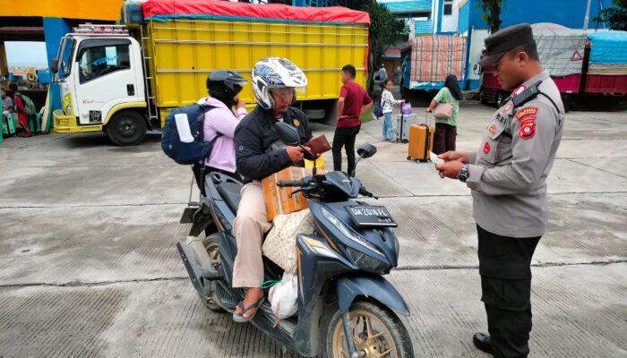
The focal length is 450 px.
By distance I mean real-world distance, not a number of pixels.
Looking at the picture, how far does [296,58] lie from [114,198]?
6909 mm

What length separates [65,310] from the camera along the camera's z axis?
3467 mm

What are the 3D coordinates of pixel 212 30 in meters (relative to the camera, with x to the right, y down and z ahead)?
(-2.37, -3.48, 10.67)

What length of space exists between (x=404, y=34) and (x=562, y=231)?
1309 inches

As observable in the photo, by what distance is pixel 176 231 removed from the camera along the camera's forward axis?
5137 millimetres

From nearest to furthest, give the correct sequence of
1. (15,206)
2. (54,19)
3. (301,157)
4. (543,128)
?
(543,128) → (301,157) → (15,206) → (54,19)

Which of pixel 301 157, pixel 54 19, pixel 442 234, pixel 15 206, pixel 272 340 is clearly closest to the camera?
pixel 301 157

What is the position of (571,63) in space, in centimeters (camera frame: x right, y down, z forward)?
(977, -437, 1723)

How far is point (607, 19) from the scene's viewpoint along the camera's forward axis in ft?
70.5

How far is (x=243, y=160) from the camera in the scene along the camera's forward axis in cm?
275

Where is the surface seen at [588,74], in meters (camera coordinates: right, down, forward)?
(10.53, -3.99, 17.38)

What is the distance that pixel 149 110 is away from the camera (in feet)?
35.7

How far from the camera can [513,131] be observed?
2.22 metres

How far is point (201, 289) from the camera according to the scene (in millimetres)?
3246

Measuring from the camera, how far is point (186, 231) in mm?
5121

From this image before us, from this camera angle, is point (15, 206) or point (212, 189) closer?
point (212, 189)

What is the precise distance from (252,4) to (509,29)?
968 cm

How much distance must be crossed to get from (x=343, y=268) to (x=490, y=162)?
951 millimetres

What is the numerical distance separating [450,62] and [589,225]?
52.4 feet

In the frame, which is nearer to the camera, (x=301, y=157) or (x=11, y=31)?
(x=301, y=157)

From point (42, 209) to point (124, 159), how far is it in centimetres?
346

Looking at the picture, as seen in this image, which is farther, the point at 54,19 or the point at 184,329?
the point at 54,19

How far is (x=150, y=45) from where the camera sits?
34.1 feet
